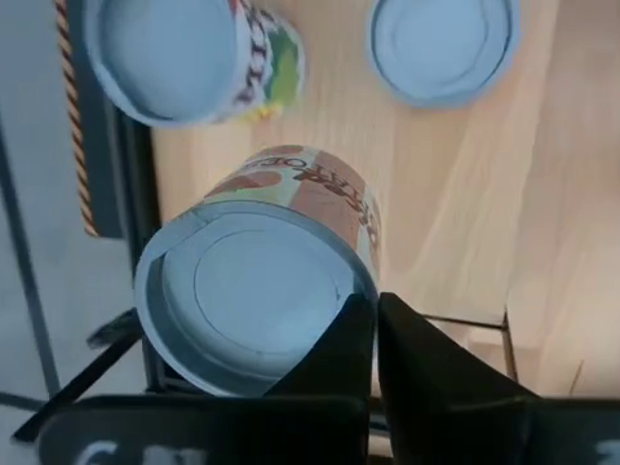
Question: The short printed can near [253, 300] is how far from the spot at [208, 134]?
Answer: They're about 169 mm apart.

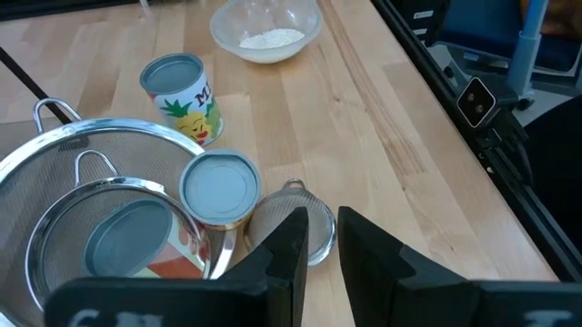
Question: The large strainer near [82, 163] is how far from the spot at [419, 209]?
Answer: They're about 298 mm apart.

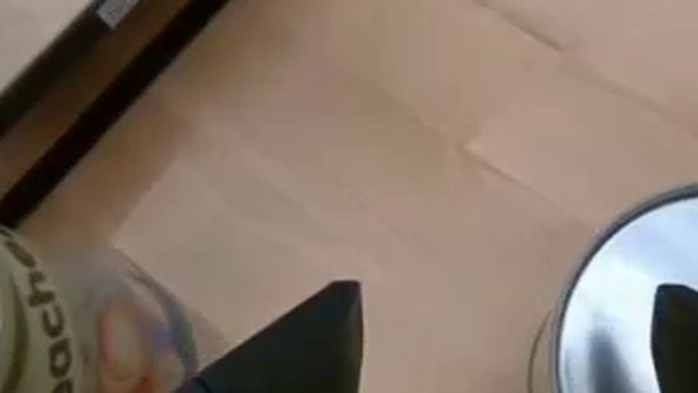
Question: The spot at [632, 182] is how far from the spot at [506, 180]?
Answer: They're about 41 mm apart.

